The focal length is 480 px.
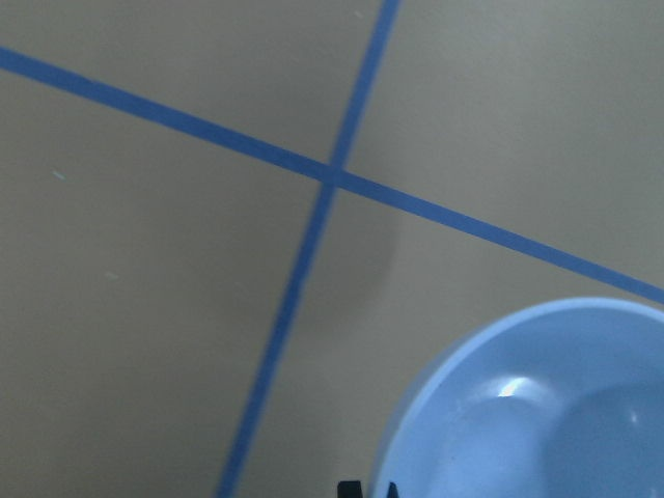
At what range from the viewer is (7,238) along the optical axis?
0.231 m

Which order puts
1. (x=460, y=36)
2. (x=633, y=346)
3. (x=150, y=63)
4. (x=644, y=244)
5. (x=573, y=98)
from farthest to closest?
(x=644, y=244), (x=573, y=98), (x=460, y=36), (x=150, y=63), (x=633, y=346)

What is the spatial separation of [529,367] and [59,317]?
221 mm

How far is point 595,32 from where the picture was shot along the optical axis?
0.312 meters

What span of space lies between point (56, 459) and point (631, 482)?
0.265 metres

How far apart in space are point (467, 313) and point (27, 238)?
0.807 ft

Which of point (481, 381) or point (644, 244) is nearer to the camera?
point (481, 381)

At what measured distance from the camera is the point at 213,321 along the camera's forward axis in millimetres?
260

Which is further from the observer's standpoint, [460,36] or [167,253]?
[460,36]

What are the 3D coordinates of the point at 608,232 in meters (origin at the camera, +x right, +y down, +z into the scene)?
(0.187, -0.012, 0.325)

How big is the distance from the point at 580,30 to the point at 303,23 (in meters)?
0.183

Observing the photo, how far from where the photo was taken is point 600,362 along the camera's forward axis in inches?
7.44

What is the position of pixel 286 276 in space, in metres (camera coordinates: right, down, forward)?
(-0.025, 0.014, 0.269)

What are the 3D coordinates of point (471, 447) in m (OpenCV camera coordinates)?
(0.057, 0.080, 0.195)

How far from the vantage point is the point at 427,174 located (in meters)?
0.287

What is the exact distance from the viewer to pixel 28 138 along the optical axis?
0.756ft

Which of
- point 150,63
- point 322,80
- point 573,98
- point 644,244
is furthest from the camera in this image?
point 644,244

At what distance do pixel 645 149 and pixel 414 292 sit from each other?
194mm

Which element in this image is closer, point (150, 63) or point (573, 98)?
point (150, 63)

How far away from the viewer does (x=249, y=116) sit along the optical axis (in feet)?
0.845

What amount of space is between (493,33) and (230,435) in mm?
282

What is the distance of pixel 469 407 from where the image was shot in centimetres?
19.5

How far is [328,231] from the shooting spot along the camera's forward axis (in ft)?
0.898
